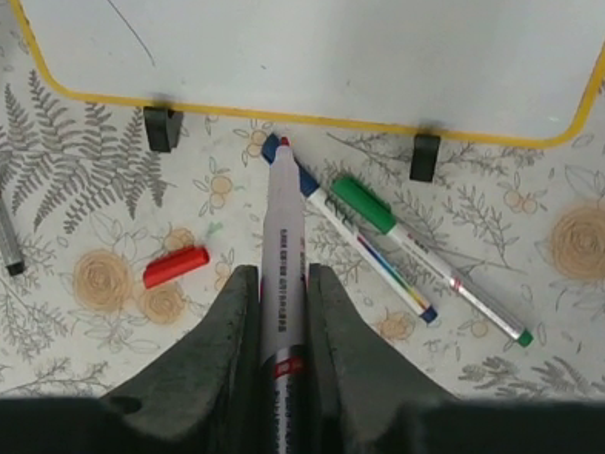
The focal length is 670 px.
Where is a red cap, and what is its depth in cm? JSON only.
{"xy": [176, 268], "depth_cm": 40.1}
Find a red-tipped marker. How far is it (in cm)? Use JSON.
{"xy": [282, 239], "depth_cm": 14.1}
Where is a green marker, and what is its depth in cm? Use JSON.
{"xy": [430, 262], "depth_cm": 37.7}
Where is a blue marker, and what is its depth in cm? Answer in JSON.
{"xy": [368, 254], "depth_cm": 38.2}
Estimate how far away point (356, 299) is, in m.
0.394
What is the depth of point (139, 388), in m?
0.083
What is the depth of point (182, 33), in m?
0.340
